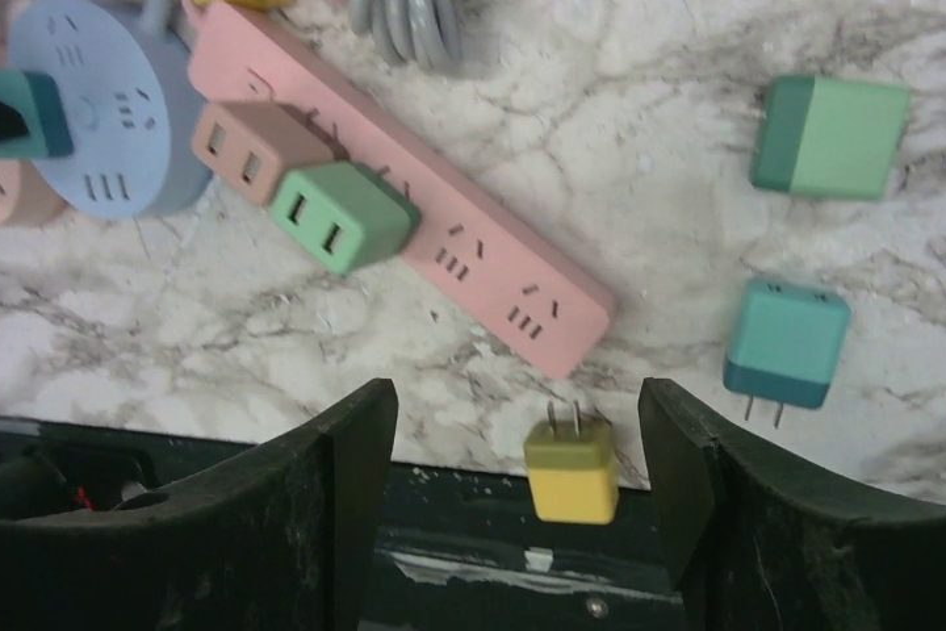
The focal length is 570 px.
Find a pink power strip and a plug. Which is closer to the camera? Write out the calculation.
Pink power strip: at (515, 283), depth ≈ 25.0 cm
Plug: at (794, 318), depth ≈ 22.3 cm
Comparison: 22.3 < 25.0
Closer to the camera: plug
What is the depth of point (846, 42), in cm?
21.2
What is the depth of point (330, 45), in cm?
26.9
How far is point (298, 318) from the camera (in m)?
0.33
